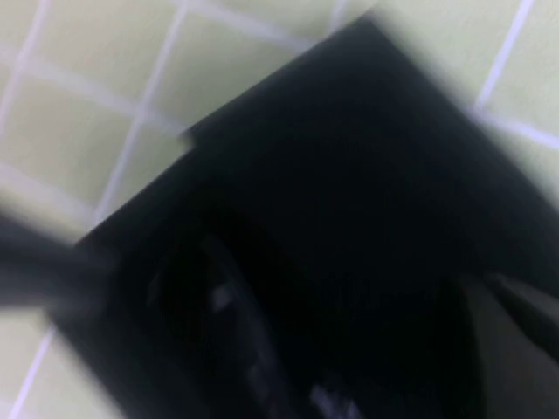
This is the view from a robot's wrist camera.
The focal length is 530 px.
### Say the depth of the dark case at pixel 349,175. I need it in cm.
16.1 cm

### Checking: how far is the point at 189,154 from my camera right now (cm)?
17.3 cm

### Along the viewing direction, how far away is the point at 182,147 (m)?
0.175 m

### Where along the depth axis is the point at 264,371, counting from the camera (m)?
0.164 m

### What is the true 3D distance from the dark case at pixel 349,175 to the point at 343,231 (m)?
0.017 m

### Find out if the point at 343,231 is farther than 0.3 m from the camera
no

